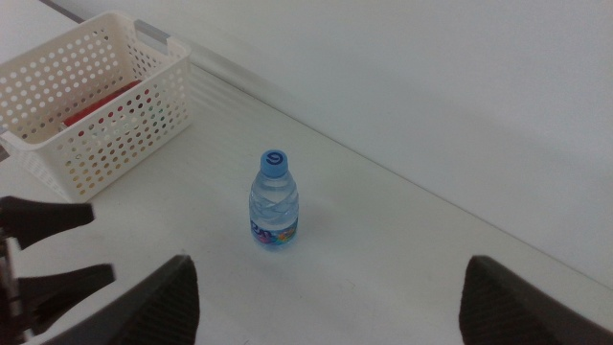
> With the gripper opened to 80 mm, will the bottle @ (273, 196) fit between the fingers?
Yes
